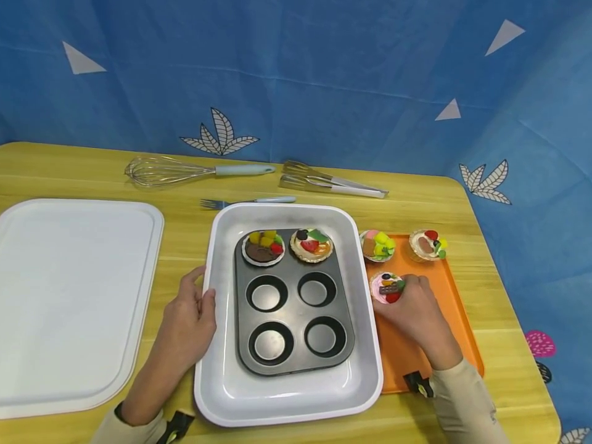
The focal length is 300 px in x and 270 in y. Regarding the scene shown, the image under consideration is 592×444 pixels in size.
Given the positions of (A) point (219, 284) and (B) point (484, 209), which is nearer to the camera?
(A) point (219, 284)

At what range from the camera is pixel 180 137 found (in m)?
0.619

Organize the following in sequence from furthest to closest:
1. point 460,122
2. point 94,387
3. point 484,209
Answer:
point 484,209 → point 460,122 → point 94,387

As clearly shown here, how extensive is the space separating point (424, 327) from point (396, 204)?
340 millimetres

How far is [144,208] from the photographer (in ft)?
1.876

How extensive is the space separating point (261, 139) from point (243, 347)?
43.4 centimetres

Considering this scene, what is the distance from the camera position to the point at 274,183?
0.655 meters

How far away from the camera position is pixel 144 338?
1.497 ft

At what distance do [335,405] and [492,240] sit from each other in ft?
1.866

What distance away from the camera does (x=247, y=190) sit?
63.3 centimetres

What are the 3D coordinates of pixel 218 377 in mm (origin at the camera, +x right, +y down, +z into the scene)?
(-111, 247, 436)

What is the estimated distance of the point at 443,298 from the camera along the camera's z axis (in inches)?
22.09

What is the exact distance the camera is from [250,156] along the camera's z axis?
0.664 m

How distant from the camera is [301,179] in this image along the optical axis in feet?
2.122

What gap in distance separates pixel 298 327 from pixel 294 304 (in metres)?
0.039

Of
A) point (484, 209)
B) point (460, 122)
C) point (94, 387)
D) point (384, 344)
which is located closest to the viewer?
point (94, 387)

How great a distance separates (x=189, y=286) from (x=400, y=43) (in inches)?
19.53

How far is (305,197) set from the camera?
0.644 metres

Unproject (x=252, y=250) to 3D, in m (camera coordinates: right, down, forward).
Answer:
(-0.071, 0.053, 0.497)

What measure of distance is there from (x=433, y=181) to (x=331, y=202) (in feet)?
0.951

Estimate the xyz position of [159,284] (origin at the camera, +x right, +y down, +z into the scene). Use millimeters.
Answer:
(-222, 112, 503)

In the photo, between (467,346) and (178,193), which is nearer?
(467,346)

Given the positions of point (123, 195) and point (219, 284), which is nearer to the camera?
point (219, 284)
